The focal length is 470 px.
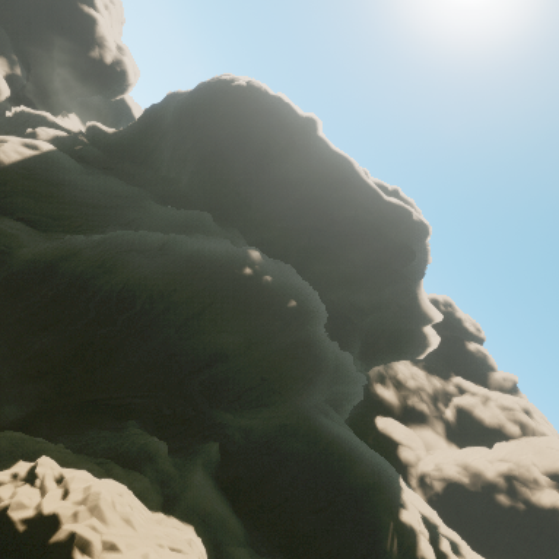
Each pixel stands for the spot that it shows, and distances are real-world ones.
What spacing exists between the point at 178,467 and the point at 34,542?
11509 millimetres

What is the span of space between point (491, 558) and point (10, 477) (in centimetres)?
8220

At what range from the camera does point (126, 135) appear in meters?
63.5

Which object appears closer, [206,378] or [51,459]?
[51,459]

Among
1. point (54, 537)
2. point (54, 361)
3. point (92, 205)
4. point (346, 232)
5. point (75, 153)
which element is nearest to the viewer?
point (54, 537)

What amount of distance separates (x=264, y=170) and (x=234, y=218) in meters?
7.08

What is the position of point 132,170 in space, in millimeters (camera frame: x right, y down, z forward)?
(-17585, -13692, 58597)

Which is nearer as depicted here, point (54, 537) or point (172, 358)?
point (54, 537)

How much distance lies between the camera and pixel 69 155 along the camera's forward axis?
57983mm

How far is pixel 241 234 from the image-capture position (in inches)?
2125

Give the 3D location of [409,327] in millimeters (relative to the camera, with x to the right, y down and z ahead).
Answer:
(19431, 6846, 68797)

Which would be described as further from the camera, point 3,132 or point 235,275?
point 3,132

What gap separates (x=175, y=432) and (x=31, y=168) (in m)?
29.9

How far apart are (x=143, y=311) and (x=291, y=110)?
34389 mm

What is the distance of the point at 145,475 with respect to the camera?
1079 inches

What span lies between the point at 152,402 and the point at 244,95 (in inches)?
1435

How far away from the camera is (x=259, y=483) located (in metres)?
35.8

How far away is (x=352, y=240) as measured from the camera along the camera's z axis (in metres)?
54.1

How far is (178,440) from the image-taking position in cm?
3497

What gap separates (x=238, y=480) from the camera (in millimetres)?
34866

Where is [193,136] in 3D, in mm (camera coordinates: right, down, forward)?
(-10376, -17838, 57525)

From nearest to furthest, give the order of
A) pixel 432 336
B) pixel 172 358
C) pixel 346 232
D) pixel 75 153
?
pixel 172 358 < pixel 346 232 < pixel 75 153 < pixel 432 336

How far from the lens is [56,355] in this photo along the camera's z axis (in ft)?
108
